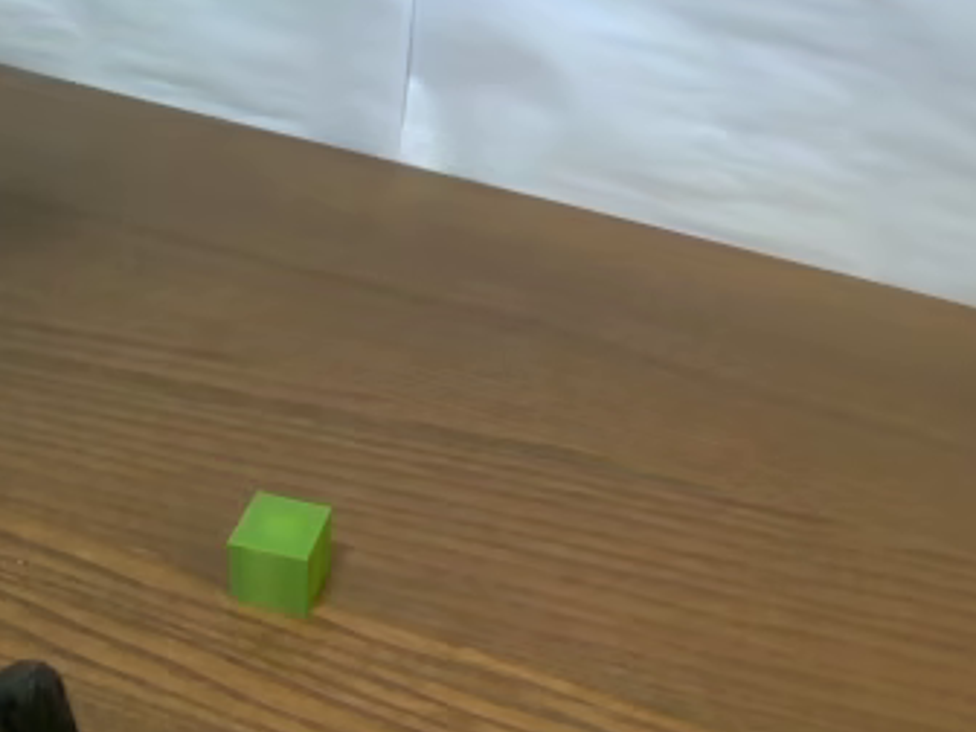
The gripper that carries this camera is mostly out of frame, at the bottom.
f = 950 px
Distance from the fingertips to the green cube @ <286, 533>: 228 mm.
